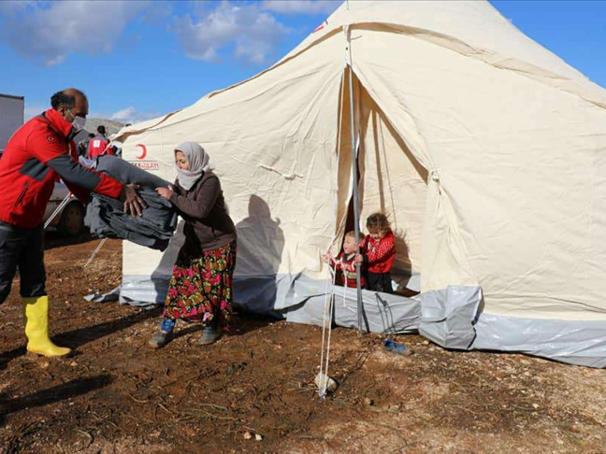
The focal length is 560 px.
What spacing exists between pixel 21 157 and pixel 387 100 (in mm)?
2830

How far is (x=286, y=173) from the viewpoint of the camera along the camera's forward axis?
499 cm

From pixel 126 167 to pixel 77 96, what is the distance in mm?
694

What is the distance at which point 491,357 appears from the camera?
4.29 meters

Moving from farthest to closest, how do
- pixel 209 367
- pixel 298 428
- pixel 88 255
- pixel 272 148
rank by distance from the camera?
1. pixel 88 255
2. pixel 272 148
3. pixel 209 367
4. pixel 298 428

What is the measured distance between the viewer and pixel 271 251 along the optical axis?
5101 millimetres

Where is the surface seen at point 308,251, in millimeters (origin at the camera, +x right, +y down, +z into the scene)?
(44, 224, 5063)

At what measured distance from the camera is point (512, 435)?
3.18 meters

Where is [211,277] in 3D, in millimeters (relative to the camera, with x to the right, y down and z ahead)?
(-730, 408, 4442)

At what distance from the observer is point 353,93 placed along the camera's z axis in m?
4.84

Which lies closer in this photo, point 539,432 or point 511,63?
point 539,432

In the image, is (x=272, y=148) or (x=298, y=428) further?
(x=272, y=148)

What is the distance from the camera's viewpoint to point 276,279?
5088 mm

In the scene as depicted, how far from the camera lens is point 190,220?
4.38 metres

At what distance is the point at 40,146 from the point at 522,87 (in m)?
3.50

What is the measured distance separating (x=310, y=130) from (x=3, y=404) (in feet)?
10.2

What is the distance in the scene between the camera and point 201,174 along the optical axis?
4.28 metres

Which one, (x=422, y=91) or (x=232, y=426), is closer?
(x=232, y=426)

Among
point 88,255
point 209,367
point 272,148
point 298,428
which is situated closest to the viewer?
point 298,428

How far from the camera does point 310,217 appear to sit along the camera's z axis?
16.5ft

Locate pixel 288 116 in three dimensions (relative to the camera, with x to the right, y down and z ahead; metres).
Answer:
(-0.13, -0.97, 4.87)

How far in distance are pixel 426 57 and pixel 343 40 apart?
0.73m

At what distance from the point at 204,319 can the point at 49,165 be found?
1.66 metres
